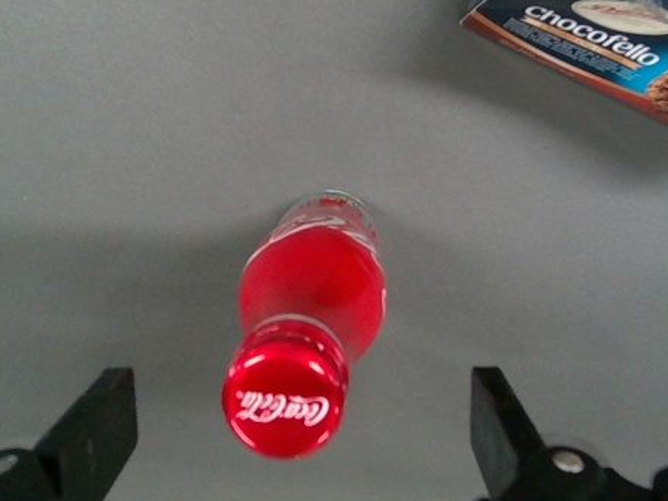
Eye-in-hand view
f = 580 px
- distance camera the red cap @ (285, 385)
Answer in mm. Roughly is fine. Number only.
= 127
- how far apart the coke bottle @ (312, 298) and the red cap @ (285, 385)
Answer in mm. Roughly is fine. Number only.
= 42
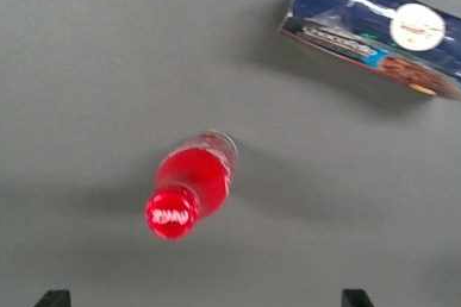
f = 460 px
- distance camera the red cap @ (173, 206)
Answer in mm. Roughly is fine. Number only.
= 253
